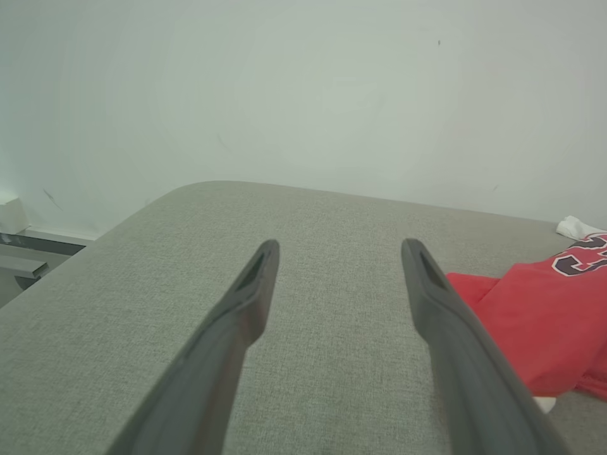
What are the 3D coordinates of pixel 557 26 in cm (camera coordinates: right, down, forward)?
(43.9, -35.2, 48.2)

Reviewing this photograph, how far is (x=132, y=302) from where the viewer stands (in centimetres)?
28.1

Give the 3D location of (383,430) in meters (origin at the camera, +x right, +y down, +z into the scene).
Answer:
(0.051, 0.130, 0.184)

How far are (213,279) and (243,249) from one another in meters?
0.055

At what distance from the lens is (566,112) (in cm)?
53.1

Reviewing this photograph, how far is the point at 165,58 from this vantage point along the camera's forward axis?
2.081 feet

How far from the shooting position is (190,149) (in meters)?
0.707

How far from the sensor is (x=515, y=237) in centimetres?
38.4

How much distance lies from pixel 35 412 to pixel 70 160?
74.1cm

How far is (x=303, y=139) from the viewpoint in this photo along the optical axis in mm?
652

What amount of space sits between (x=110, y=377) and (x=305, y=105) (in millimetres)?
552

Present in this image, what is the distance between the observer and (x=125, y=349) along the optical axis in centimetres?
23.8

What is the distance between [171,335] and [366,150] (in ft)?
1.701

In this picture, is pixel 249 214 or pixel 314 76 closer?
pixel 249 214

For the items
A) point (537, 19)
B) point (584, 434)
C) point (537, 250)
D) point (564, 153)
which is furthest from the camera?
point (564, 153)

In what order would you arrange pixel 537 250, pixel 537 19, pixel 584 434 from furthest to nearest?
pixel 537 19
pixel 537 250
pixel 584 434

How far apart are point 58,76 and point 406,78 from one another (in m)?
0.719

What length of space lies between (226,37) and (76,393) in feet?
1.995

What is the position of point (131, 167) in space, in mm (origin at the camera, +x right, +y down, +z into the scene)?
(-393, -137, 751)

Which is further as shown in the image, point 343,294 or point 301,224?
point 301,224

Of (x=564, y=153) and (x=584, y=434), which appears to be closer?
(x=584, y=434)

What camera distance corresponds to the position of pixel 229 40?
599mm

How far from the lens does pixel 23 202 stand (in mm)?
852
